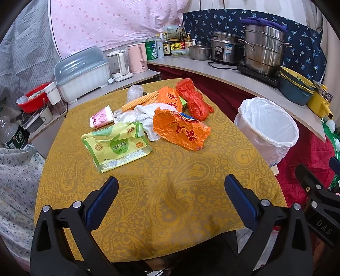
Okay, point (208, 115) versus the tabletop near (170, 180): which one's closer to the camera?
the tabletop near (170, 180)

Is the orange bag near (180, 129) more than 10 centimeters from where the picture was taken?
yes

between point (220, 167) and point (234, 64) which is further from camera
point (234, 64)

